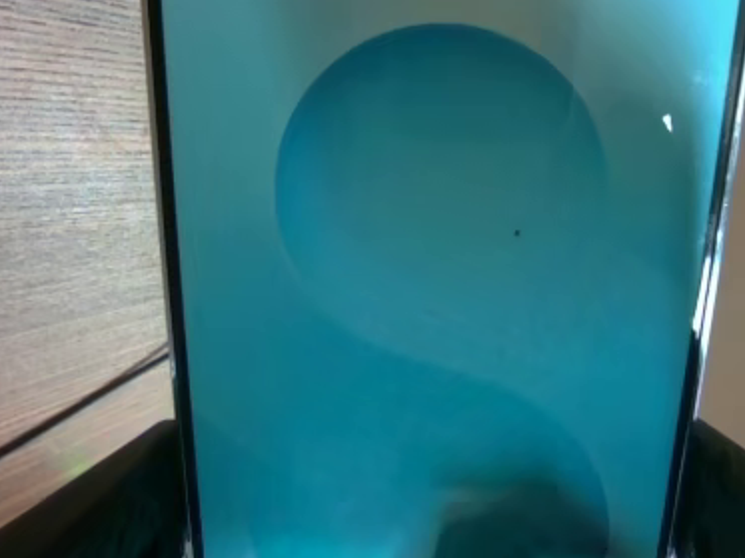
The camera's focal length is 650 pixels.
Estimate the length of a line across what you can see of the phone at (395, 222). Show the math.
Real size ≈ 7.2 cm
Edges: (160, 222), (722, 222)
Apparent size = 722 − 160 = 562 px
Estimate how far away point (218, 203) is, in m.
0.080
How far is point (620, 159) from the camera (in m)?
0.080
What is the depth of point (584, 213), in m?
0.082
